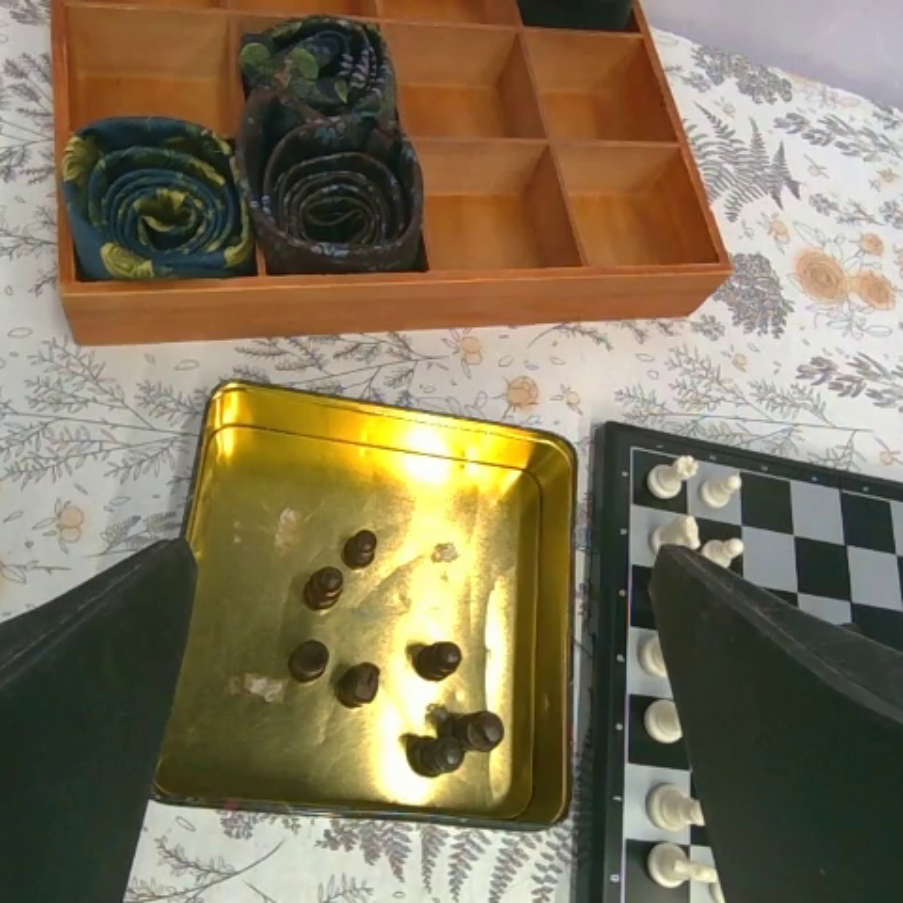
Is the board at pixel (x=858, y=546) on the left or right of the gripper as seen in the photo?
I'm going with right.
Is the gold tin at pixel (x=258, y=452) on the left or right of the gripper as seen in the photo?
I'm going with left.
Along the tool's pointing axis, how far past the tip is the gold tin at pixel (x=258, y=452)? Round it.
About 17 centimeters, forward only.
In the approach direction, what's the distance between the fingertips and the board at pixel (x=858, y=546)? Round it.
The board at pixel (x=858, y=546): 17 centimeters.
